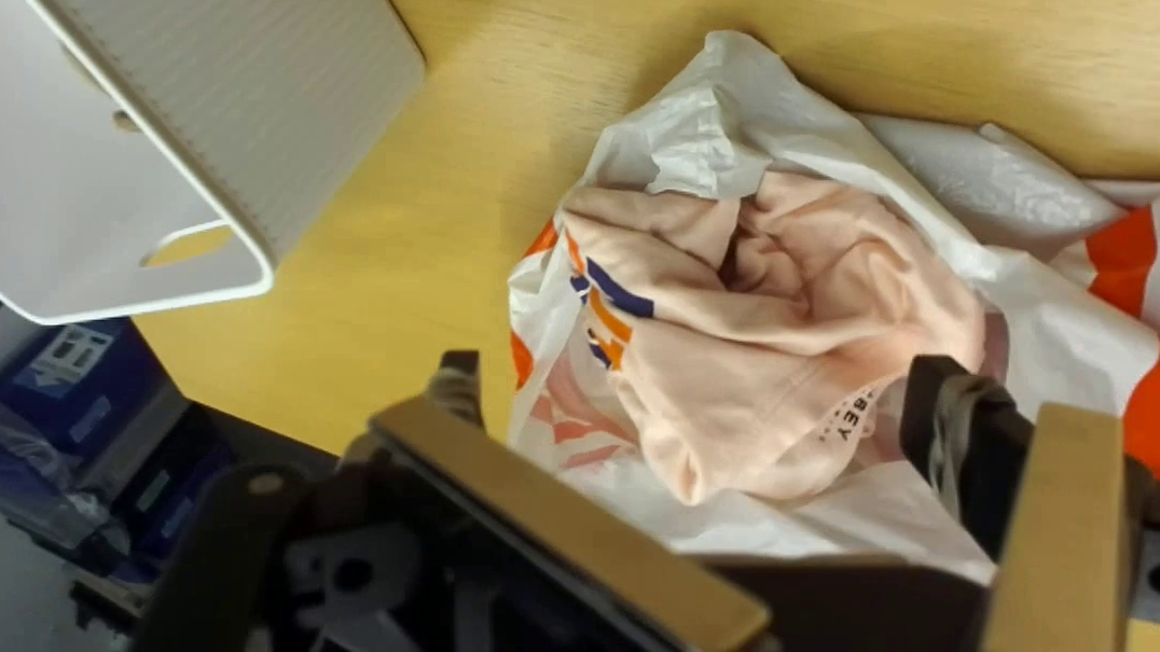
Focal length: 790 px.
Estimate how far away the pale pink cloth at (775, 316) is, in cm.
36.4
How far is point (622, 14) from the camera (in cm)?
37.3
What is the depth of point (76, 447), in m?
4.005
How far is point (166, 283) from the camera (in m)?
0.442
